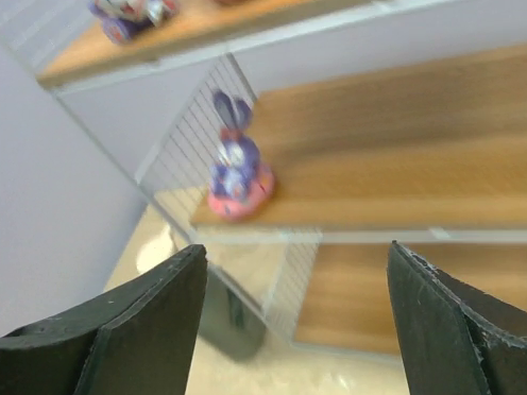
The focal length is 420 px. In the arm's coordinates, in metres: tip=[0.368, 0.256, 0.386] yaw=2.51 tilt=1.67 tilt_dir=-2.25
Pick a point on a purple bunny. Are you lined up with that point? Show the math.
Purple bunny: at (237, 165)
Spot straight below the gripper: (383, 376)
Gap right in the picture ≈ -0.086 m
Gap up in the picture ≈ 0.173 m
Picture right, in the arm's axes = (cos(yaw), sin(yaw)) = (cos(2.51), sin(2.51)) = (-0.807, 0.590)
Picture up, in the arm's axes = (-sin(yaw), cos(yaw)) = (-0.590, -0.807)
Move = gap right × picture right + gap up × picture up = -0.086 × (-0.807, 0.590) + 0.173 × (-0.590, -0.807) = (-0.033, -0.190) m
New position = tip + move = (0.368, 0.256) + (-0.033, -0.190) = (0.335, 0.066) m
Distance to move = √((-0.033)² + (-0.190)²) = 0.193 m
Lined up (within 0.02 m)? 0.193 ≥ 0.02, so no
